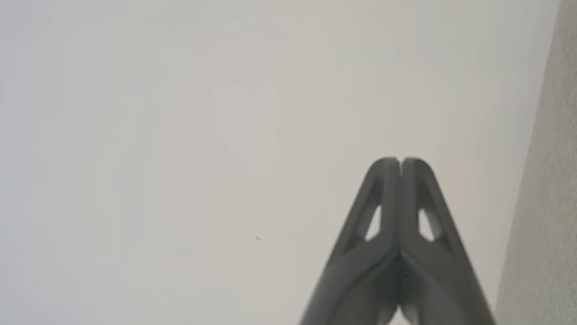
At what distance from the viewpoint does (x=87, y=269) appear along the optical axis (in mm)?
804

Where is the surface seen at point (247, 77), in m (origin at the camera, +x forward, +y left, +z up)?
(0.604, 0.046, 0.096)

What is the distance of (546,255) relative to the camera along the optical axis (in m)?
0.343

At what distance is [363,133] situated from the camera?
62.2 centimetres

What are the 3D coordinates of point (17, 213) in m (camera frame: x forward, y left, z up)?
(0.746, 0.337, -0.060)

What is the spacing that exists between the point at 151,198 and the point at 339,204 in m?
0.238

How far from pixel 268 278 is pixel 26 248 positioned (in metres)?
0.322

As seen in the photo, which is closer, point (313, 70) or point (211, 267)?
point (313, 70)

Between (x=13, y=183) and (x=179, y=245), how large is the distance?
0.701ft

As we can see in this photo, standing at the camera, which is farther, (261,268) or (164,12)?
(261,268)

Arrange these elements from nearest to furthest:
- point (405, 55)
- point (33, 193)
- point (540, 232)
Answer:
point (540, 232) → point (405, 55) → point (33, 193)

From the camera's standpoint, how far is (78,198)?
0.733 m

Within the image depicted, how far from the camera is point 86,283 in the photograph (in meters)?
0.822

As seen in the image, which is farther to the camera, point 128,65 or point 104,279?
point 104,279

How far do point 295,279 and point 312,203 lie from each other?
0.446ft

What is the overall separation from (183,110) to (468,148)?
0.343m

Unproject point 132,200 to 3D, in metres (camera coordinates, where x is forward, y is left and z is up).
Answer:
(0.724, 0.194, -0.045)

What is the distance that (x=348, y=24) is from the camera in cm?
55.1

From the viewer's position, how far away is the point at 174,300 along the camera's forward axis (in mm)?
820

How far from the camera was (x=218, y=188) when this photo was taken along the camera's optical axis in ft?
2.279

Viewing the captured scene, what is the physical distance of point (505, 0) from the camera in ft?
1.658

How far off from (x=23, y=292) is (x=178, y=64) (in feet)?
1.477

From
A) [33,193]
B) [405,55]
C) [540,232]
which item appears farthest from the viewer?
[33,193]
